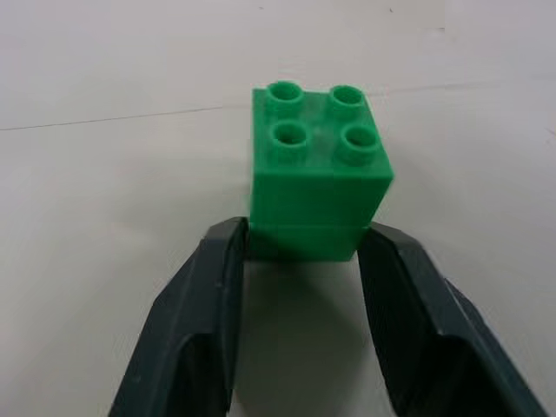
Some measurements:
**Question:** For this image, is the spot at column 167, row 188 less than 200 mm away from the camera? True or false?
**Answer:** True.

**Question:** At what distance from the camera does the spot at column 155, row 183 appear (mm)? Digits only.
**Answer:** 118

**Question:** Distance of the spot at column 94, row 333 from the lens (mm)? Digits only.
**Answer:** 86

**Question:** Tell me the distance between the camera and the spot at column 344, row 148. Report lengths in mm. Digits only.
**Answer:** 77

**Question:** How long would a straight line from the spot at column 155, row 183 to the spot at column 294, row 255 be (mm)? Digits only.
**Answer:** 55

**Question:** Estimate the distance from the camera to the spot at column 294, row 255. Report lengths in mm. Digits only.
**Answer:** 100

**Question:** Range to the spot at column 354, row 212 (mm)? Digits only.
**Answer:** 85

